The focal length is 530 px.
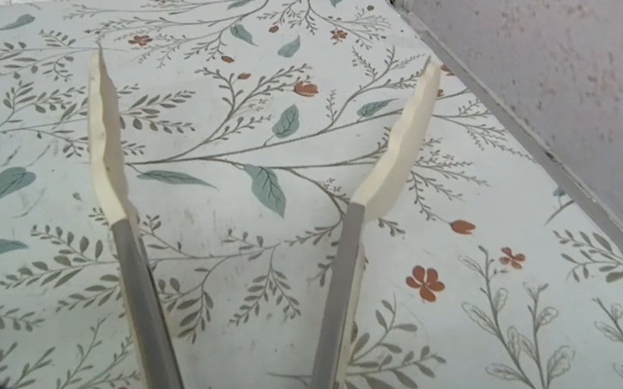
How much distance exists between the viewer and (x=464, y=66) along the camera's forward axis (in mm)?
458

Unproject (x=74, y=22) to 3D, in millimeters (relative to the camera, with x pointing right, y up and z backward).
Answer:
(-173, 120, -384)

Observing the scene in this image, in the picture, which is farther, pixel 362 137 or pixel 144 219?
pixel 362 137

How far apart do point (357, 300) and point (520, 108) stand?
9.80 inches

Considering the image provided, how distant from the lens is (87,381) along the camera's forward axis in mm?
205

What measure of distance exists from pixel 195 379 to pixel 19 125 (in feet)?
0.60

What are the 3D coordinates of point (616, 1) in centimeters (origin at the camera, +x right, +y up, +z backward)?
(18.5, 11.0, -30.3)

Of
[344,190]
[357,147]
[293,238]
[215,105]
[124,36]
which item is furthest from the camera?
[124,36]

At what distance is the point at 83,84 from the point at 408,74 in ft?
0.69

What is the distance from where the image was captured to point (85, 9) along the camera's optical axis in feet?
1.31

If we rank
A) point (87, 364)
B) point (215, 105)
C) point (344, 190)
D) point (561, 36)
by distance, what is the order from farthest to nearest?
point (561, 36) > point (215, 105) > point (344, 190) > point (87, 364)

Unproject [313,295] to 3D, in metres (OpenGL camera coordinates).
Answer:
(0.002, -0.039, -0.233)

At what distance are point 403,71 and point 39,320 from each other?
25.3cm

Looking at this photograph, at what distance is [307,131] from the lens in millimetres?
310

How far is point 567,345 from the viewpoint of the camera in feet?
0.72

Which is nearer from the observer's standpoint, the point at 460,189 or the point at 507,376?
the point at 507,376

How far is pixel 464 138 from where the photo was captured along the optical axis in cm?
31.0

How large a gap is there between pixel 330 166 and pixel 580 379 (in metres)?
0.15

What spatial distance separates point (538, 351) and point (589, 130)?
0.611 ft

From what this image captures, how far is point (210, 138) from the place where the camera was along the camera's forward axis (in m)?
0.30

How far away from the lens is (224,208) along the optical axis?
0.27 m

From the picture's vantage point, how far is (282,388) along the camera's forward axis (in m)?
0.21
